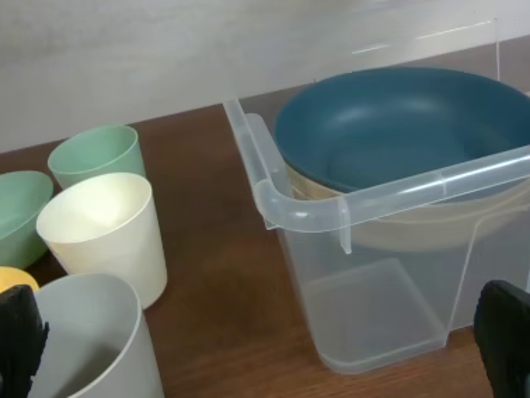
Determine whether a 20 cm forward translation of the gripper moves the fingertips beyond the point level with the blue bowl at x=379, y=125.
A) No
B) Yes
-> A)
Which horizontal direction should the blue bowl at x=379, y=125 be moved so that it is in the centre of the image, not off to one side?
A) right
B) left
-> B)
